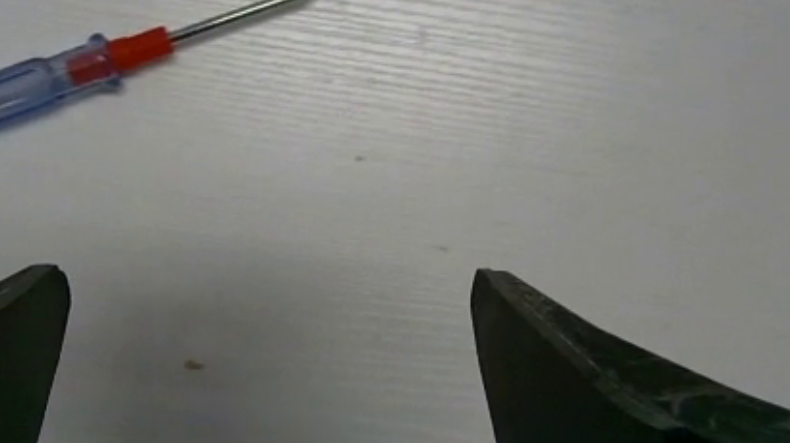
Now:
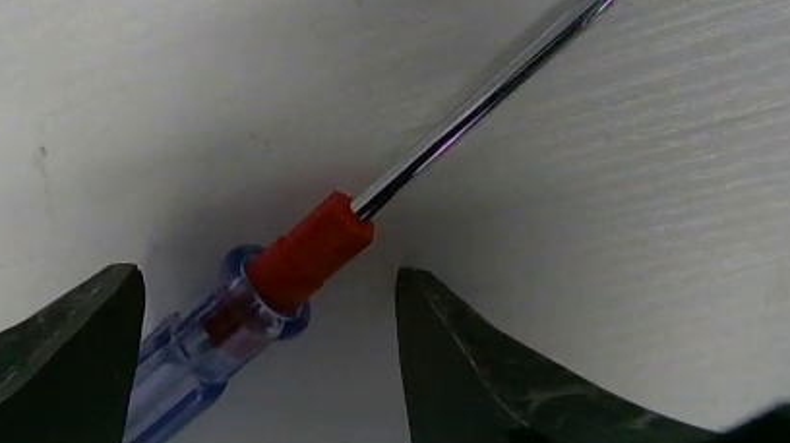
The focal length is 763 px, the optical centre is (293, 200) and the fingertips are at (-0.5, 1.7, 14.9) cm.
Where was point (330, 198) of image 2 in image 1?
[158, 28]
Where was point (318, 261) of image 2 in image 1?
[140, 57]
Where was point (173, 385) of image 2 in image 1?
[35, 86]
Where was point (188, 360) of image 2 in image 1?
[49, 73]
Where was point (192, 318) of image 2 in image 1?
[61, 55]
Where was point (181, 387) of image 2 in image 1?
[40, 88]
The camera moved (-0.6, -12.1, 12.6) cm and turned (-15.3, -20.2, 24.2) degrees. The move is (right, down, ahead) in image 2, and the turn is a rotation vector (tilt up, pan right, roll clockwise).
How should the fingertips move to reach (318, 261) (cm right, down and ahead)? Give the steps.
In image 1: (140, 57)
Lens distortion: small
Corrected for the turn = (140, 57) rotated by (15.3, 20.2, -24.2) degrees = (311, -135)
Shift in y = -135 - 261 = -396 px
Pixels from centre = -135 - 200 = -335 px
Depth = (focal length * move down - pixels from centre * move ahead) / shift = (763 * (-12.1) - (-335) * 12.6) / (-396) = (-9232.3 - (-4221)) / (-396) = -5011.3 / (-396) = 12.7 cm
Right of the camera = (x - centre x) * depth / focal length = (318 - 293) * 12.7 / 763 = 0.4 cm
Down from the camera = (y - centre y) * depth / focal length = (261 - 200) * 12.7 / 763 = 1.0 cm
Offset = (right, down, depth) - fingertips = (0.4, 1.0, 12.7) - (-0.5, 1.7, 14.9) = (0.9, -0.7, -2.2) cm
Would the fingertips close on that exact spot? no
